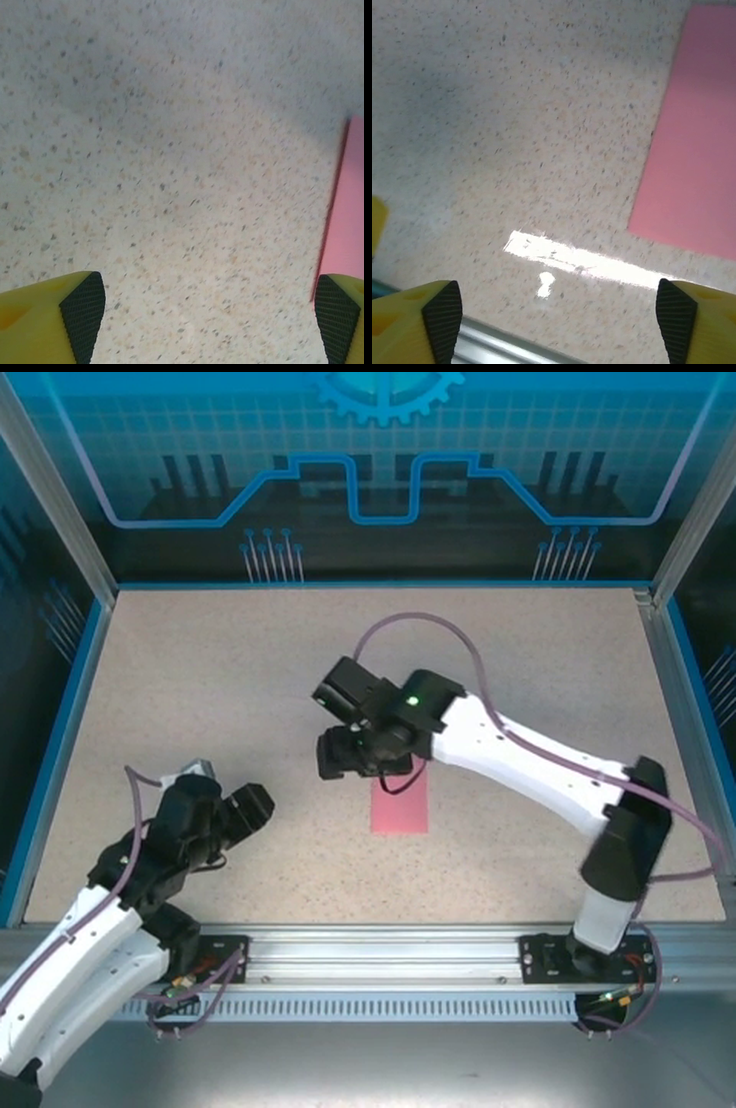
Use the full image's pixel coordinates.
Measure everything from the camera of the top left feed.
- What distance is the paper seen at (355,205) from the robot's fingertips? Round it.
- Close to 27 cm.
